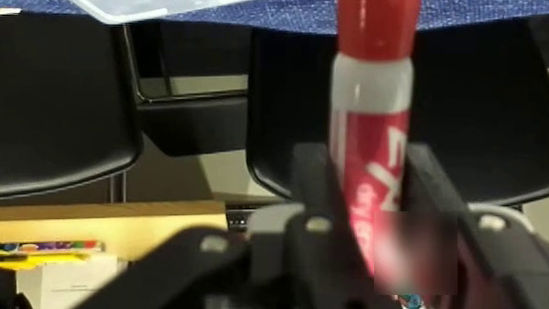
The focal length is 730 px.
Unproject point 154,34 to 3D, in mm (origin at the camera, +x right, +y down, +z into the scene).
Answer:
(-403, -402, 2406)

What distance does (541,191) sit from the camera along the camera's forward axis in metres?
1.016

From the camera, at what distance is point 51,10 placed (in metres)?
0.495

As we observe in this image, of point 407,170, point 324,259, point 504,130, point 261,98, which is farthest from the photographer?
point 504,130

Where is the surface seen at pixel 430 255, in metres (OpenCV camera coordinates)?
(0.029, 0.019, 0.141)

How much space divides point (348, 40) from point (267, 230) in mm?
48

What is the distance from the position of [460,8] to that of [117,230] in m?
1.397

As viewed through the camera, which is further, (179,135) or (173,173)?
(173,173)

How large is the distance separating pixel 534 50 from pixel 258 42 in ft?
1.392

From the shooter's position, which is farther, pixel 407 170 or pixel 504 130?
pixel 504 130

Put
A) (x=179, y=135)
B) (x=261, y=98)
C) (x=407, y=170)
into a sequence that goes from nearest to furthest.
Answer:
(x=407, y=170) → (x=261, y=98) → (x=179, y=135)

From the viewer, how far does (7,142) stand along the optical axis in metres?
0.786

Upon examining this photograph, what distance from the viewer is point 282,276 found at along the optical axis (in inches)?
4.83

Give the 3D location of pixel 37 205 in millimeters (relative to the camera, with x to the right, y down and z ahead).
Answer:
(-525, 113, 1593)

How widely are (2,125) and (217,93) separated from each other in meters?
0.977

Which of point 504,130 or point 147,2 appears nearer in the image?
point 147,2

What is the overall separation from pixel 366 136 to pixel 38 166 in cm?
68.8

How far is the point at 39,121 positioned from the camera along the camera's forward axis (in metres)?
0.801

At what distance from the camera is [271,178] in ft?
2.994

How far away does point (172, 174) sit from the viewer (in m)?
2.365

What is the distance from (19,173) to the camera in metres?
0.781

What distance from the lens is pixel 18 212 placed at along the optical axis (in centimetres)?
158.0

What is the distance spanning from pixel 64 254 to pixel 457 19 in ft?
5.416
